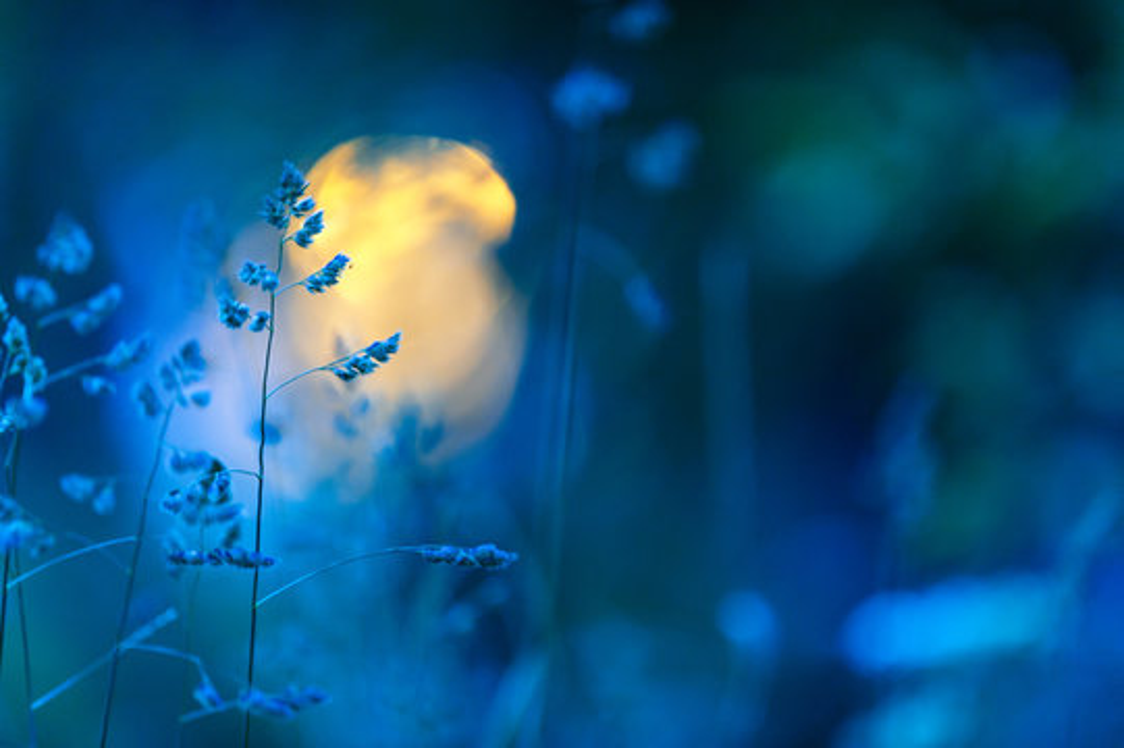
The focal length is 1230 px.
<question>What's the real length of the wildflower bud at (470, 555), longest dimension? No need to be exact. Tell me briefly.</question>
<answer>Best guess, 1 inch.</answer>
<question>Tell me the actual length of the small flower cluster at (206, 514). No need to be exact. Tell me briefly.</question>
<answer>Around 1 inch long.</answer>
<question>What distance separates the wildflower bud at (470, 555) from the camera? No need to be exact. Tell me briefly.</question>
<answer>Roughly 12 inches from the viewpoint.</answer>
